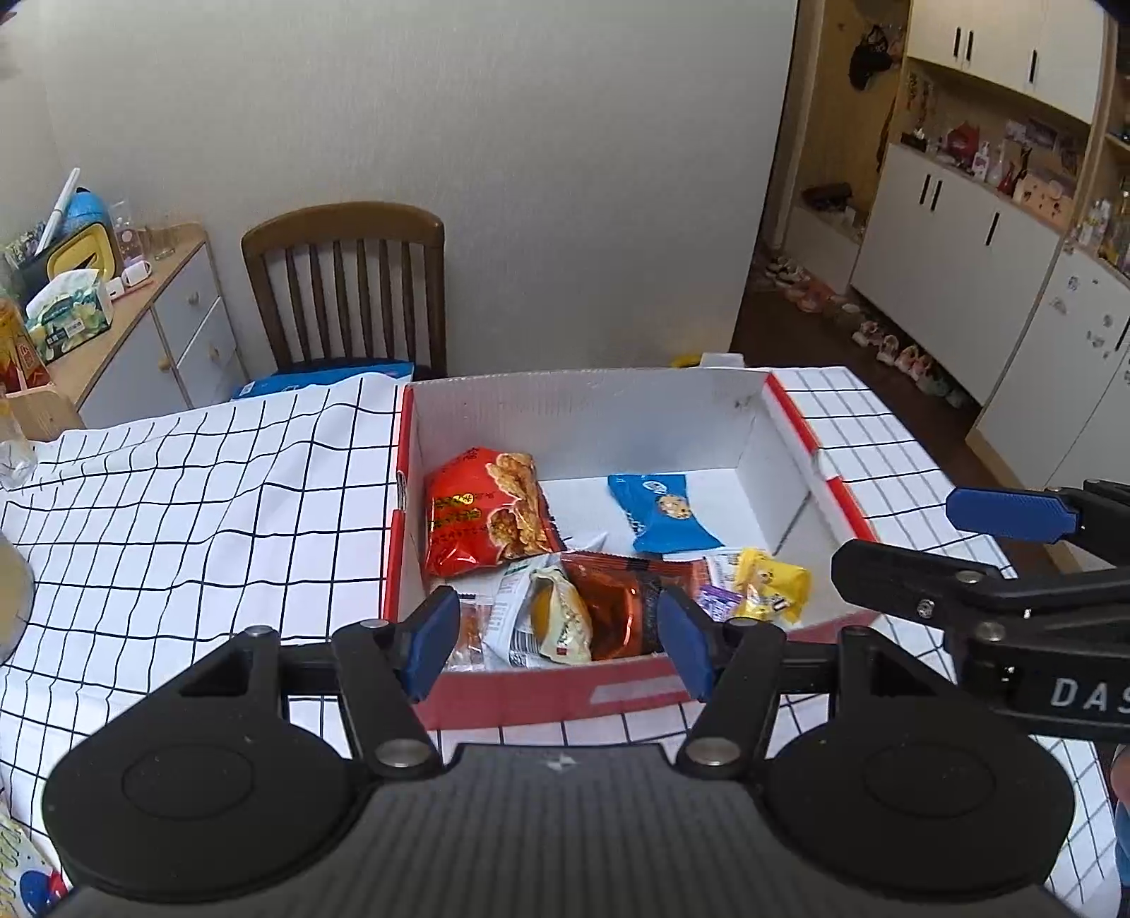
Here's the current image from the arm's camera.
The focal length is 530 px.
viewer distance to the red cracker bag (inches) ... 13.7
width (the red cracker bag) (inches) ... 3.3
